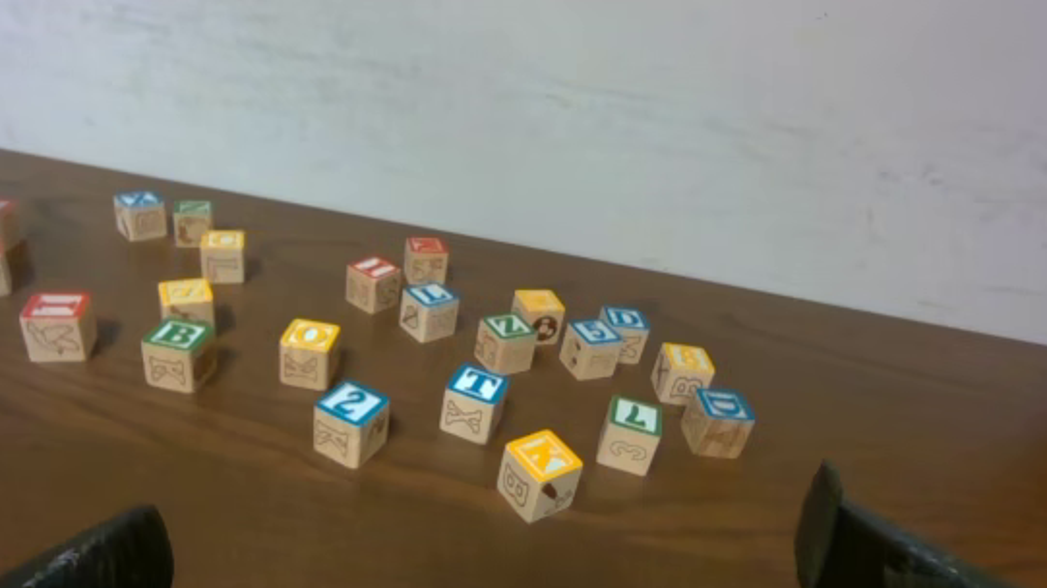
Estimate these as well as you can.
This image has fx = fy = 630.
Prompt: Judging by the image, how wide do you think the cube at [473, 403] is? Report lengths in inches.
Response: 1.3 in

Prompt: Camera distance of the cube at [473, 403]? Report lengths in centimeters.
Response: 35.0 cm

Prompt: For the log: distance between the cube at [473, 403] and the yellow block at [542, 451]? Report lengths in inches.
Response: 2.1 in

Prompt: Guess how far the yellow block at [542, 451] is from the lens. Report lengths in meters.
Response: 0.315 m

